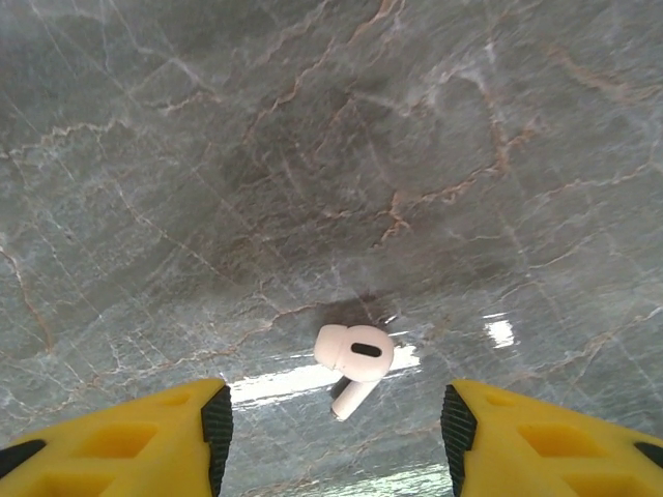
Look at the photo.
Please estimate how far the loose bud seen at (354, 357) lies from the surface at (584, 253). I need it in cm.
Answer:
7.1 cm
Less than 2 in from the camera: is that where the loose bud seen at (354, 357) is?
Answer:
no
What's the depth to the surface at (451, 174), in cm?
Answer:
10.7 cm
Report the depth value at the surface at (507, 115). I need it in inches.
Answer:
4.0 in
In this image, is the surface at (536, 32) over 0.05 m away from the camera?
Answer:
yes
